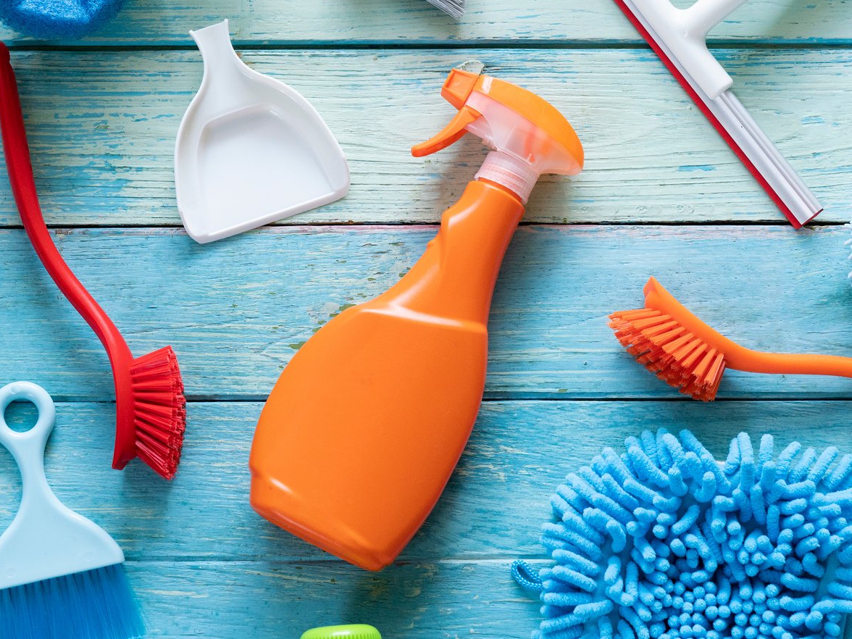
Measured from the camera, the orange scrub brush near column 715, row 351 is 0.746 metres away.
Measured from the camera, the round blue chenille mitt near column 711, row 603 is 0.712 metres away.
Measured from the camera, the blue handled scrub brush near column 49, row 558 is 0.747 metres away.
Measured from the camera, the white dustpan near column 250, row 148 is 0.779 metres away.
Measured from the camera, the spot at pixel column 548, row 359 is 0.770 metres away.
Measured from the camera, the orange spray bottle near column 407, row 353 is 0.721 metres away.
